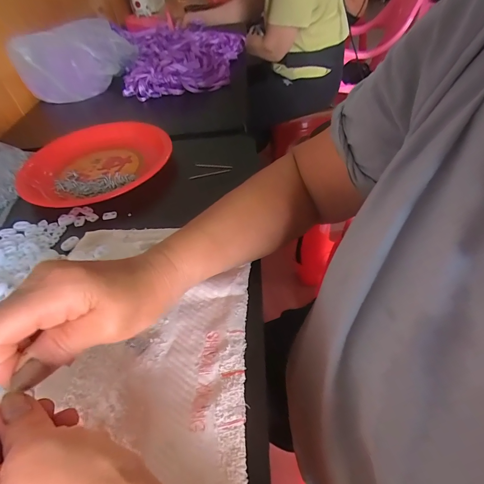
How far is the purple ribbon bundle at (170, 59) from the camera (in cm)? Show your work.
Edge pixels: (116, 33), (240, 33)
Real size ~ 30.4 cm
Size in pixels = 240 - 116 = 124 px
Focal length ~ 320 px
Depth = focal length * real size / size in pixels = 320 * 30.4 / 124 = 78.5 cm
